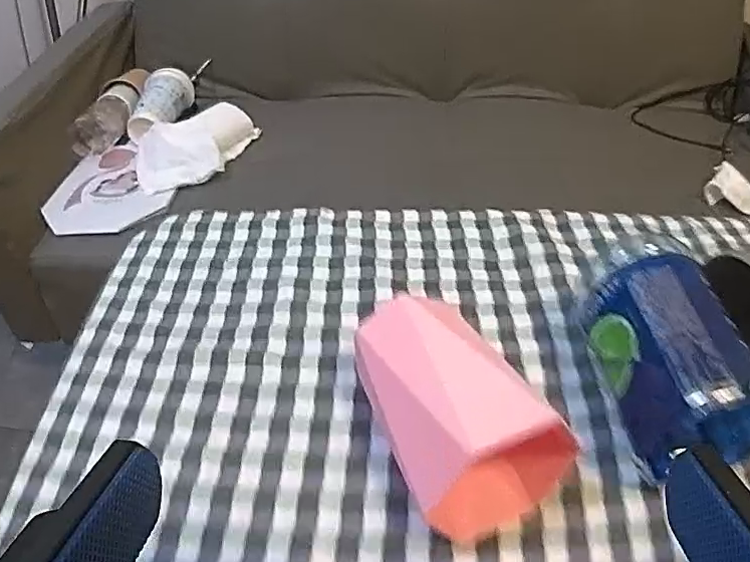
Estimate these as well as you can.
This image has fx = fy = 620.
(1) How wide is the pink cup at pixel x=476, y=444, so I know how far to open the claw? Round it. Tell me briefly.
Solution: Somewhere near 0.06 m.
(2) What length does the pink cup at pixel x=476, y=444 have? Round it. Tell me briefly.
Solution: Maybe 0.11 m.
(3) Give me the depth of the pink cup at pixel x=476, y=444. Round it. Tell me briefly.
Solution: 0.20 m.
